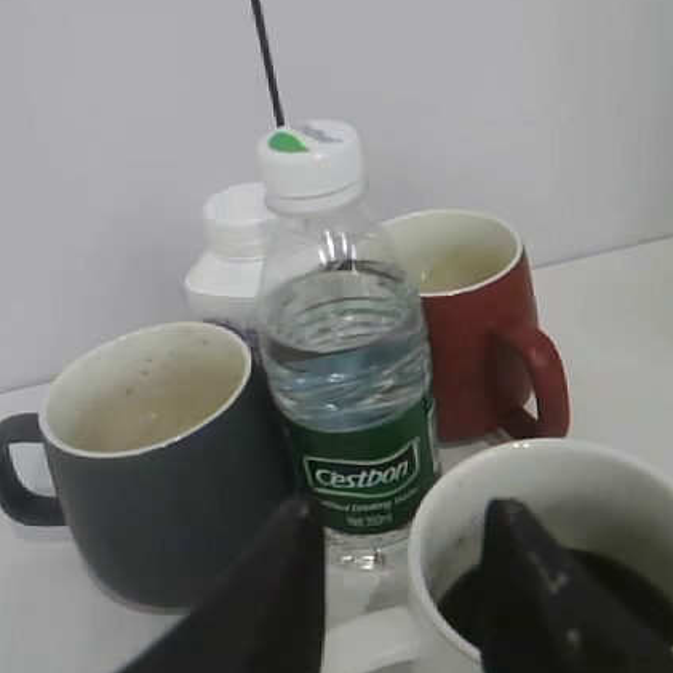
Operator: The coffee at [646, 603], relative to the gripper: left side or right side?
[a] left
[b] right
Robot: [b]
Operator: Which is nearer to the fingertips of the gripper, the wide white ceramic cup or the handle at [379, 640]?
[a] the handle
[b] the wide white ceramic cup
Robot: [a]
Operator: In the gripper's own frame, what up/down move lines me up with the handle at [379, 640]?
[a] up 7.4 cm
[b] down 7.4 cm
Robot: [b]
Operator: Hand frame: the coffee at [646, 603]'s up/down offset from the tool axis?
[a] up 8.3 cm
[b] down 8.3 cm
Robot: [b]
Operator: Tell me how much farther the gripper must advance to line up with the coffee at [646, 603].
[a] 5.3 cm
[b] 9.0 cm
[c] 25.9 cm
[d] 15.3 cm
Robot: [b]
